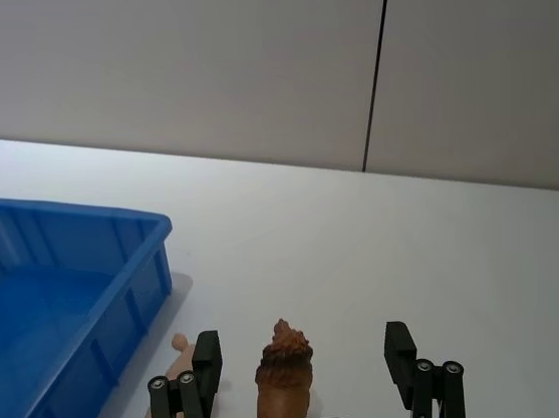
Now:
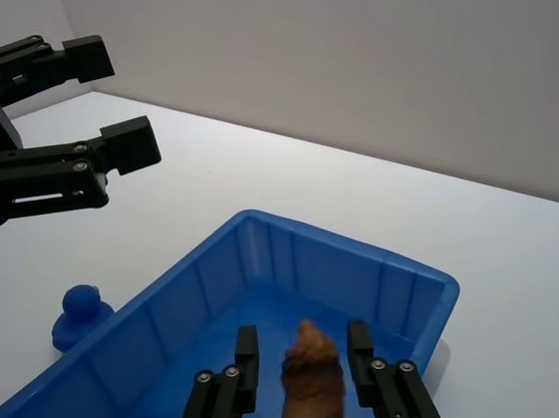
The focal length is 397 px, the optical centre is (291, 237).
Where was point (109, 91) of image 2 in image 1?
out of view
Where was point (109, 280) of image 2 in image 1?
out of view
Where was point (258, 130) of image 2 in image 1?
[26, 143]
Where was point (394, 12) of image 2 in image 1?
[122, 23]
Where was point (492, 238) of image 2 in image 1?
[235, 197]
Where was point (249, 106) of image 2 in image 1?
[10, 120]
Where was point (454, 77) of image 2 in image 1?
[185, 75]
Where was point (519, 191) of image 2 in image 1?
[261, 162]
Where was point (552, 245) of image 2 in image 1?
[279, 194]
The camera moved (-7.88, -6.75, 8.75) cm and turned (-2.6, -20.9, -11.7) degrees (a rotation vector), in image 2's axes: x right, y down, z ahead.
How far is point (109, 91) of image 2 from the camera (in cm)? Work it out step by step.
Same point in image 1: out of view, so can't triangulate
Depth by eye: about 78.3 cm
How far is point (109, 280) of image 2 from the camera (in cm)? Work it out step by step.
Same point in image 1: out of view, so can't triangulate
Depth by eye: about 38.1 cm
